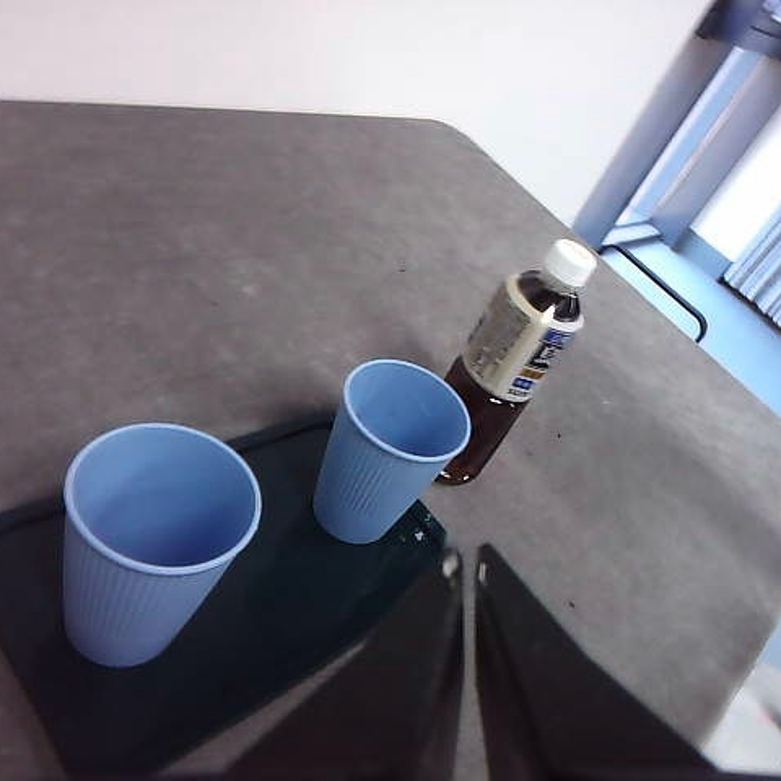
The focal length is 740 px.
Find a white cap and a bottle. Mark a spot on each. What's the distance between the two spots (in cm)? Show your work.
White cap: pixel (571, 261), depth ≈ 49.3 cm
Bottle: pixel (531, 318), depth ≈ 49.6 cm
Gap in the image plane ≈ 4.6 cm
Depth gap = 49.6 - 49.3 = 0.3 cm
Total distance = √(gap in the image plane² + depth gap²) = √(4.6² + 0.3²) = 4.6 cm
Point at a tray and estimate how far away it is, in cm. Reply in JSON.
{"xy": [303, 594], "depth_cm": 45.7}
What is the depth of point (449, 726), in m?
0.103
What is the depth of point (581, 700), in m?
0.077
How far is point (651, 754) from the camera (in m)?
0.068
